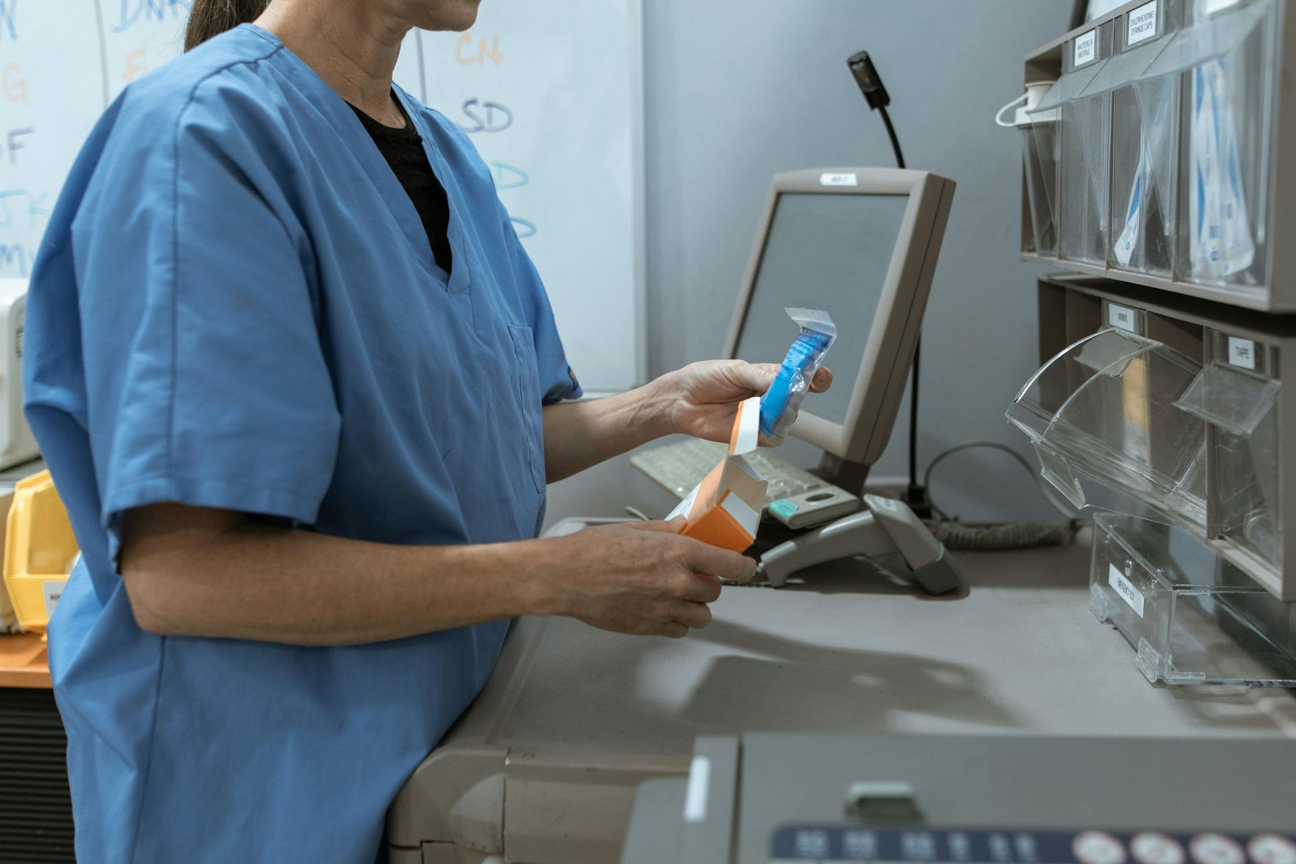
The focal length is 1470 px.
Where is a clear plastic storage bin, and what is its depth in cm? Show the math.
Pixel: (1242, 442)
Edge pixels: (1231, 335), (1255, 556)
Span in the image = √((1255 - 1231)² + (556 - 335)²) = 222 px
Real span ≈ 15.8 cm
Depth = focal length × real span / span in the image = 1470 × 15.8 / 222 = 104.6 cm
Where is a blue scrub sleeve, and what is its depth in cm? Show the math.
Pixel: (201, 321)
Edge pixels: (194, 96), (225, 508)
Span in the image = √((225 - 194)² + (508 - 96)²) = 413 px
Real span ≈ 27.1 cm
Depth = focal length × real span / span in the image = 1470 × 27.1 / 413 = 96.5 cm
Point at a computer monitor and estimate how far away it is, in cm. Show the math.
Pixel: (849, 280)
Edge pixels: (842, 466), (857, 169)
Span in the image = √((857 - 842)² + (466 - 169)²) = 297 px
Real span ≈ 29.9 cm
Depth = focal length × real span / span in the image = 1470 × 29.9 / 297 = 148.0 cm
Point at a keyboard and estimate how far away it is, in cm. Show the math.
Pixel: (705, 456)
Edge pixels: (630, 459), (829, 484)
Span in the image = √((829 - 630)² + (484 - 459)²) = 201 px
Real span ≈ 21.8 cm
Depth = focal length × real span / span in the image = 1470 × 21.8 / 201 = 159.4 cm
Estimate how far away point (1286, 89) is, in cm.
92.9
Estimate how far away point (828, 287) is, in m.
1.518
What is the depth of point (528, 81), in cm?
185.5
